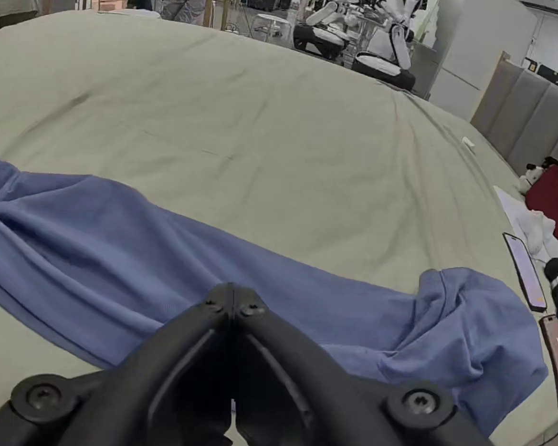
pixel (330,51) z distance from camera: 305 centimeters
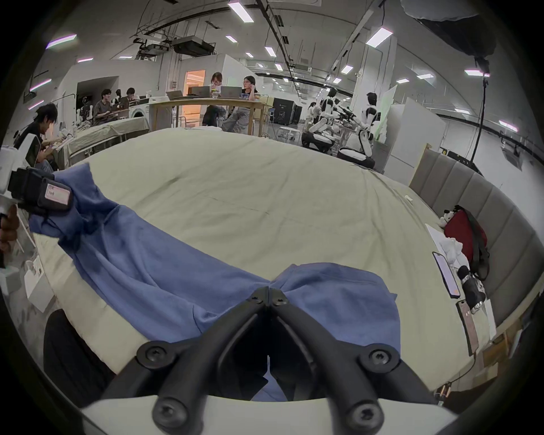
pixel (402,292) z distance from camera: 21 centimeters
